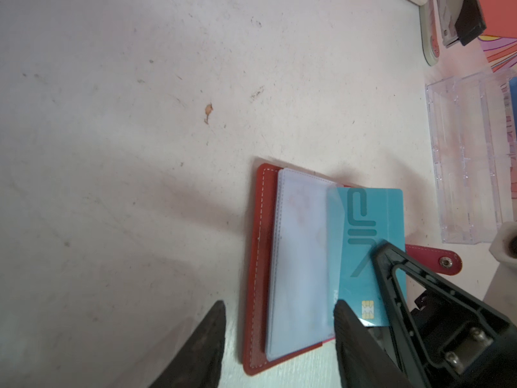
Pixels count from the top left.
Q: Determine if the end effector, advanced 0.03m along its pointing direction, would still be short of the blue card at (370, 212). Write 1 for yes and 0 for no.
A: 1
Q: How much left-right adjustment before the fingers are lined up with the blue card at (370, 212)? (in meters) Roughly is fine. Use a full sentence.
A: To line the gripper up with the blue card at (370, 212), it needs to move 0.06m right.
